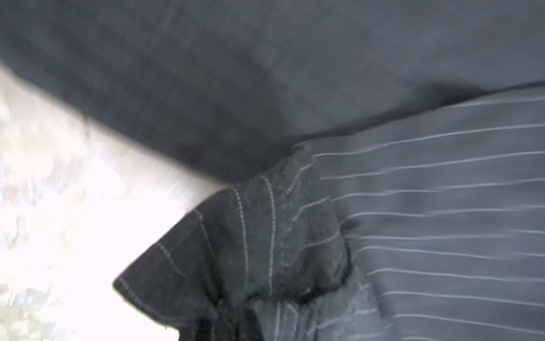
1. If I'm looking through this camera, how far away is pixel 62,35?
Around 13.2 centimetres.
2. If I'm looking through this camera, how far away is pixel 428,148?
Around 15.7 centimetres.
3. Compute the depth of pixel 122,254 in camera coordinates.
Around 17.1 centimetres.
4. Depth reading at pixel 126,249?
Around 17.0 centimetres.
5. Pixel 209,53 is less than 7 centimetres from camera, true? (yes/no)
No.
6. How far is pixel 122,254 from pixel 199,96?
Around 9.0 centimetres.
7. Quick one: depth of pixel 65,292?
Around 17.1 centimetres.
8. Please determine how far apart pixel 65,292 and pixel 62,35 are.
Around 12.6 centimetres.
